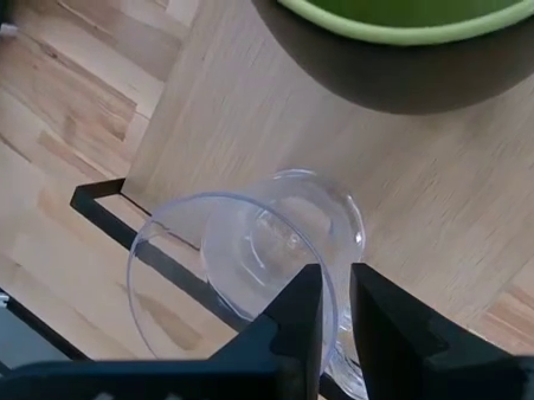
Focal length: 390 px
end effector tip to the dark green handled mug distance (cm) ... 6.1
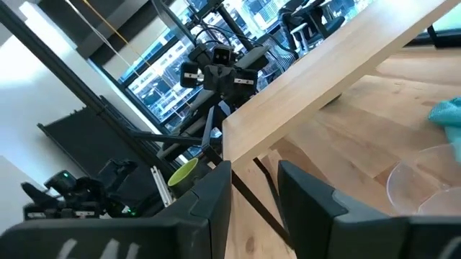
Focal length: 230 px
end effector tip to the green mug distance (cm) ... 39.5
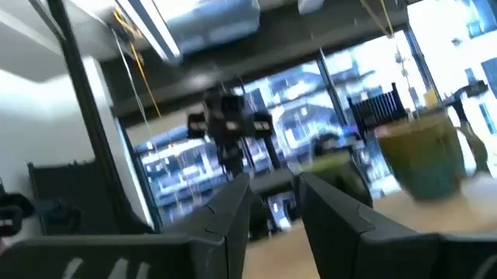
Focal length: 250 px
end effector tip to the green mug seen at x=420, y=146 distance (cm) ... 31.9
